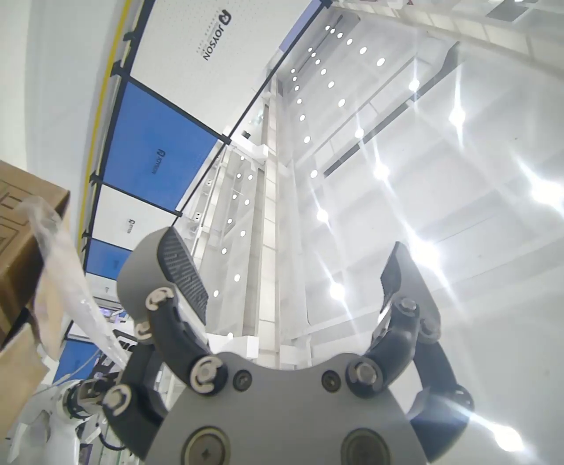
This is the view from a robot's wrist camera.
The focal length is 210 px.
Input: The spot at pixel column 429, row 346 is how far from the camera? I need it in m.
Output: Approx. 0.079m.
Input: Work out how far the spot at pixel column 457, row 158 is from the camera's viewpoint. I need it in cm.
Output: Approx. 398.9cm.
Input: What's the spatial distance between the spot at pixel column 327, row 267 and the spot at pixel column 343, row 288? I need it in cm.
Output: Approx. 71.1cm.
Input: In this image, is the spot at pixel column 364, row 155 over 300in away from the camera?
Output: No.
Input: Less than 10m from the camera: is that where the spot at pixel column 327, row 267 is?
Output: Yes.
